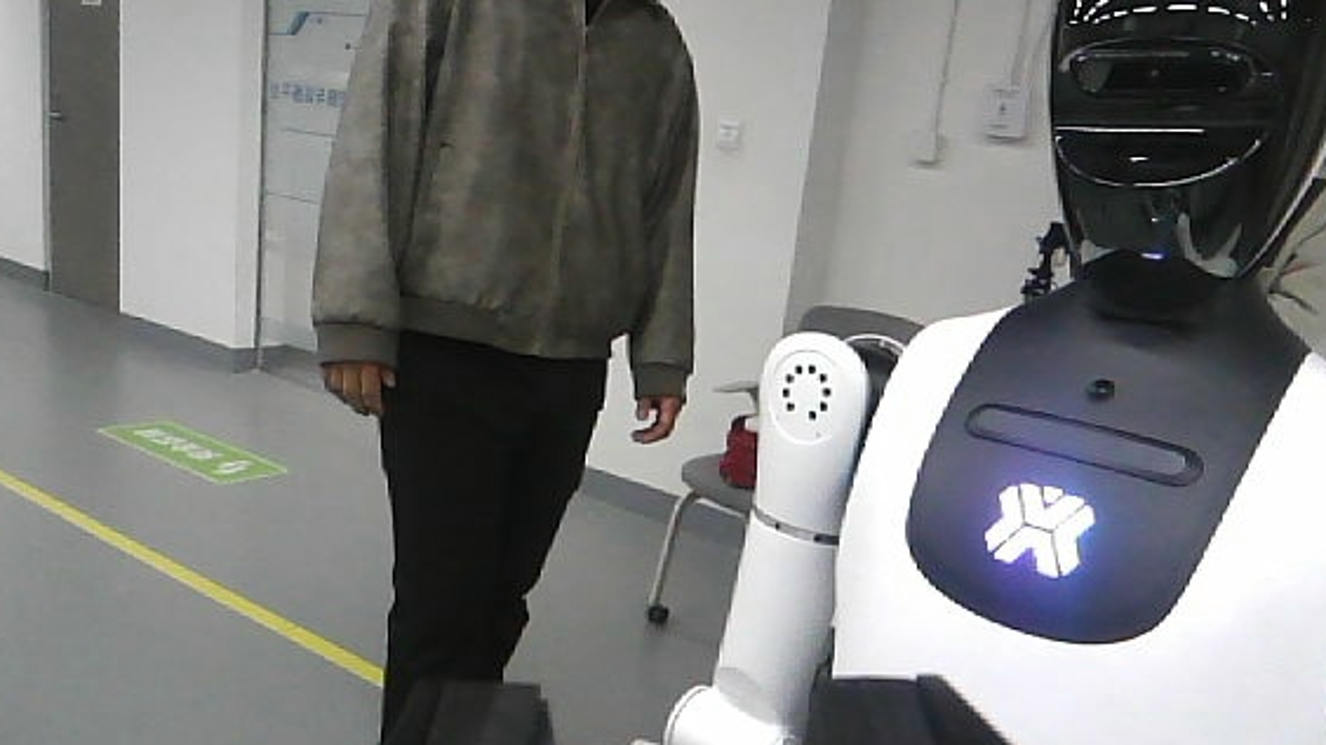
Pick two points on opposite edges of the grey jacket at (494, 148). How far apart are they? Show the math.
Actual size ≈ 57.1 cm
Endpoints: (340, 131), (695, 171)
Apparent size = sqrt((695 - 340)^2 + (171 - 131)^2) = 357 px
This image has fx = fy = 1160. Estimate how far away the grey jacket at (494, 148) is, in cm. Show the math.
Depth = focal length * actual size / apparent size = 1160 * 57.1 / 357 = 185.5 cm
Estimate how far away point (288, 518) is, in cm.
372.9
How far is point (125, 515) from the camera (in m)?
3.582
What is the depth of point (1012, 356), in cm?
71.4
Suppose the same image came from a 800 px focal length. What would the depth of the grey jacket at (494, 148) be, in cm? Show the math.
Depth = focal length * actual size / apparent size = 800 * 57.1 / 357 = 128.0 cm
